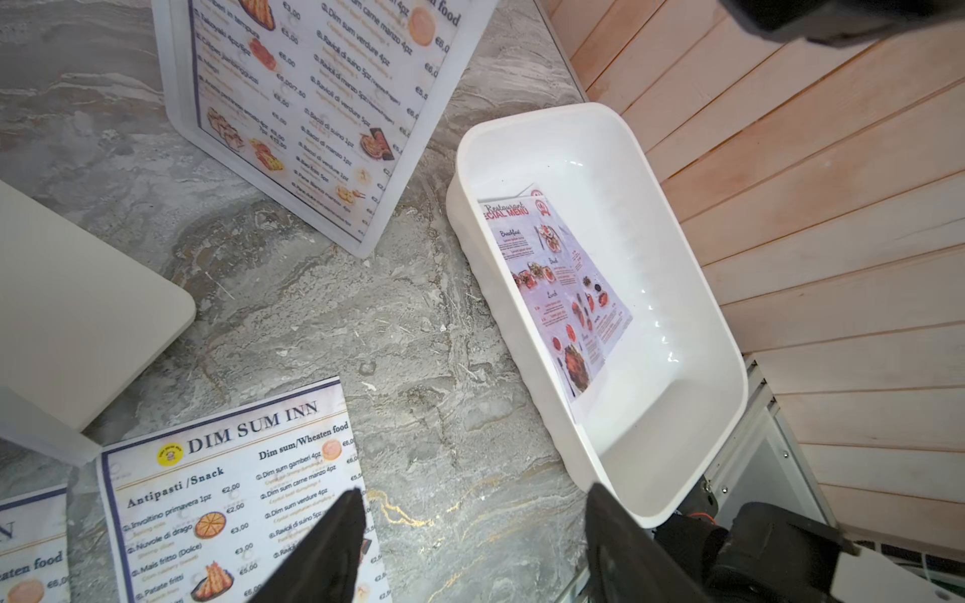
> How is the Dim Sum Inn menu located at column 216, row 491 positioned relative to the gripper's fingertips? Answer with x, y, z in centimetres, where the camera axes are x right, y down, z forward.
(-16.6, 6.0, 12.2)
